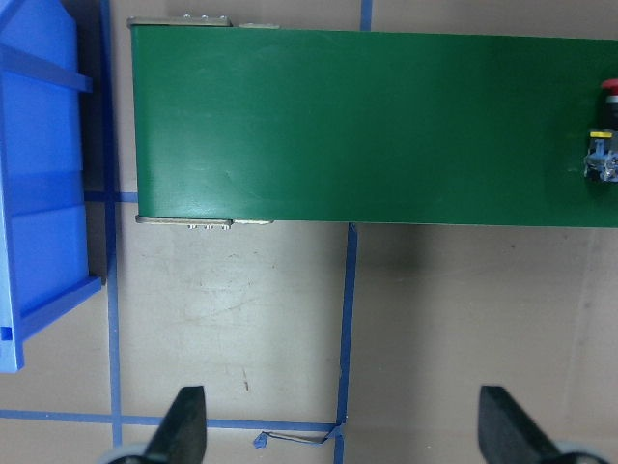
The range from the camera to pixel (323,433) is 480 millimeters.
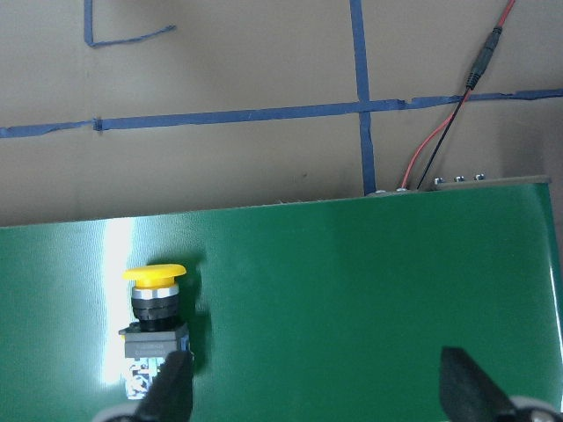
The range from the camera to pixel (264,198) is 352 millimeters.
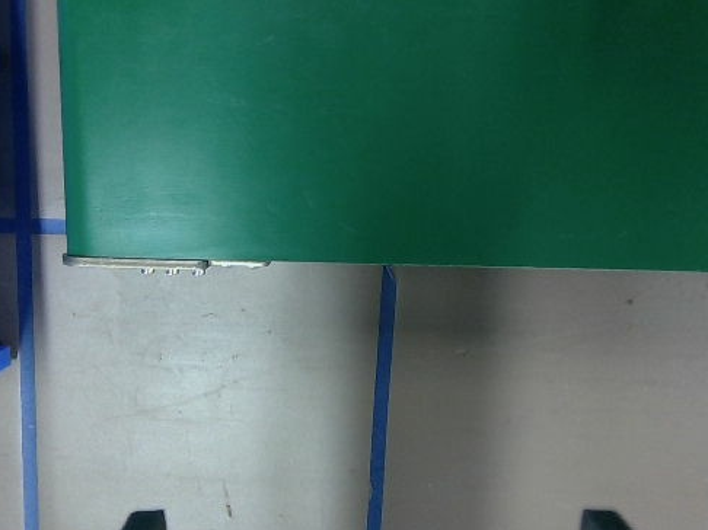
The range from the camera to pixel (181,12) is 351 millimeters.
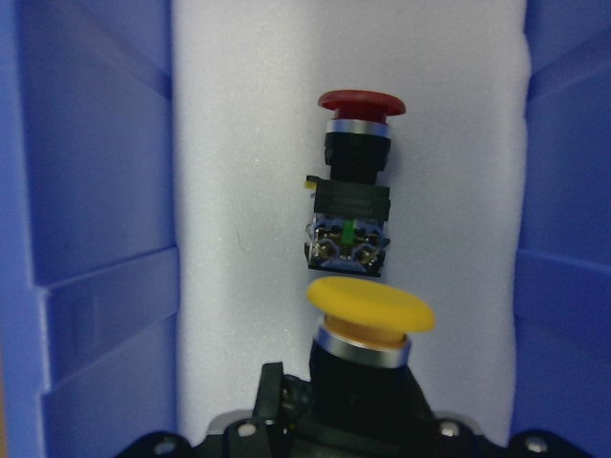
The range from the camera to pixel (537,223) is 209 millimeters.
